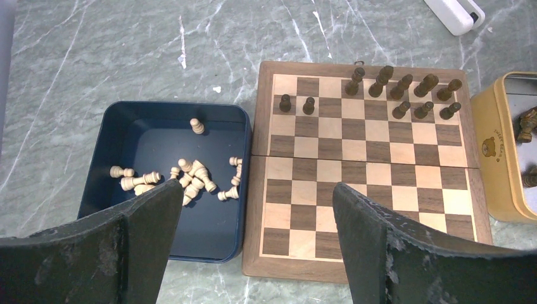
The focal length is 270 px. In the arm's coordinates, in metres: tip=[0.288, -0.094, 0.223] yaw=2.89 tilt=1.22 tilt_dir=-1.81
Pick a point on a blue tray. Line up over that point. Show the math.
Blue tray: at (146, 139)
Where the gripper would land: (265, 220)
Gap right in the image: about -0.173 m
Gap up in the image: about 0.114 m
Image right, in the arm's axes = (cos(yaw), sin(yaw)) = (cos(2.89), sin(2.89)) = (-0.969, 0.249)
Image up, in the arm's axes = (-sin(yaw), cos(yaw)) = (-0.249, -0.969)
Move = gap right * image right + gap up * image up = -0.173 * (-0.969, 0.249) + 0.114 * (-0.249, -0.969) = (0.139, -0.154) m
Target = tip + move = (0.288, -0.094) + (0.139, -0.154) = (0.427, -0.248) m
Length of the move = sqrt(0.139^2 + (-0.154)^2) = 0.207 m
Already lined up (within 0.02 m)? 0.207 >= 0.02, so no
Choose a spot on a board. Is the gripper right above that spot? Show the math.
Board: at (405, 158)
Where the gripper would land: (265, 220)
Gap right in the image: about 0.176 m
Gap up in the image: about 0.078 m
Image right, in the arm's axes = (cos(yaw), sin(yaw)) = (cos(2.89), sin(2.89)) = (-0.969, 0.249)
Image up, in the arm's axes = (-sin(yaw), cos(yaw)) = (-0.249, -0.969)
Move = gap right * image right + gap up * image up = 0.176 * (-0.969, 0.249) + 0.078 * (-0.249, -0.969) = (-0.190, -0.032) m
Target = tip + move = (0.288, -0.094) + (-0.190, -0.032) = (0.098, -0.126) m
Length of the move = sqrt((-0.190)^2 + (-0.032)^2) = 0.193 m
Lined up (within 0.02 m)? 0.193 >= 0.02, so no
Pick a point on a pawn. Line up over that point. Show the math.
Pawn: at (444, 93)
Where the gripper would land: (265, 220)
Gap right in the image: about 0.234 m
Gap up in the image: about 0.165 m
Image right, in the arm's axes = (cos(yaw), sin(yaw)) = (cos(2.89), sin(2.89)) = (-0.969, 0.249)
Image up, in the arm's axes = (-sin(yaw), cos(yaw)) = (-0.249, -0.969)
Move = gap right * image right + gap up * image up = 0.234 * (-0.969, 0.249) + 0.165 * (-0.249, -0.969) = (-0.268, -0.102) m
Target = tip + move = (0.288, -0.094) + (-0.268, -0.102) = (0.020, -0.196) m
Length of the move = sqrt((-0.268)^2 + (-0.102)^2) = 0.287 m
Already lined up (within 0.02 m)? 0.287 >= 0.02, so no
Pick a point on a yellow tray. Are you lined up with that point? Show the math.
Yellow tray: at (510, 209)
Where the gripper would land: (265, 220)
Gap right in the image: about 0.283 m
Gap up in the image: about 0.014 m
Image right, in the arm's axes = (cos(yaw), sin(yaw)) = (cos(2.89), sin(2.89)) = (-0.969, 0.249)
Image up, in the arm's axes = (-sin(yaw), cos(yaw)) = (-0.249, -0.969)
Move = gap right * image right + gap up * image up = 0.283 * (-0.969, 0.249) + 0.014 * (-0.249, -0.969) = (-0.278, 0.057) m
Target = tip + move = (0.288, -0.094) + (-0.278, 0.057) = (0.010, -0.037) m
Length of the move = sqrt((-0.278)^2 + 0.057^2) = 0.284 m
Lined up (within 0.02 m)? 0.284 >= 0.02, so no
